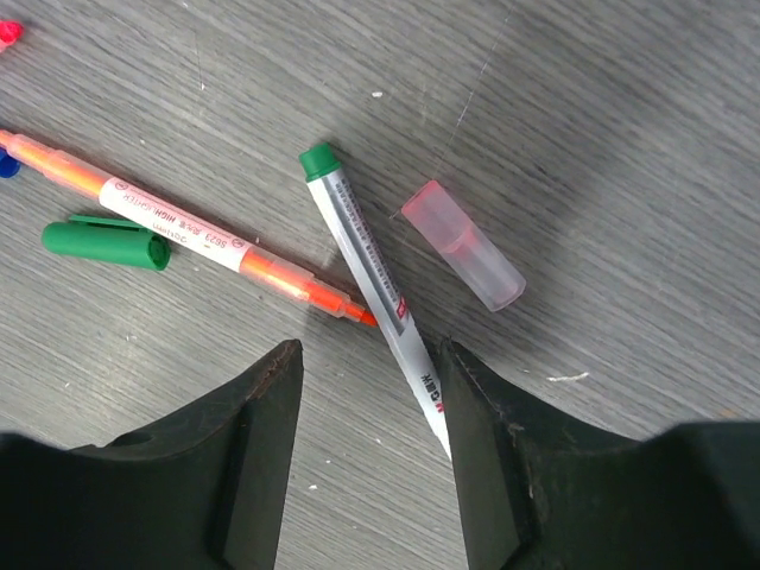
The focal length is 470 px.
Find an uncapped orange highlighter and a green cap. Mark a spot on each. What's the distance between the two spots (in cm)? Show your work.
Uncapped orange highlighter: at (202, 238), depth: about 14.4 cm
Green cap: at (105, 244), depth: about 14.9 cm
Offset across the image: about 3.4 cm
Depth offset = 14.9 - 14.4 = 0.5 cm
Straight-line distance = sqrt(offset across the image^2 + depth offset^2) = sqrt(3.4^2 + 0.5^2) = 3.4 cm
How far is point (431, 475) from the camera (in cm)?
17.7
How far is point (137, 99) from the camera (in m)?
0.14
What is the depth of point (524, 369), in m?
0.15
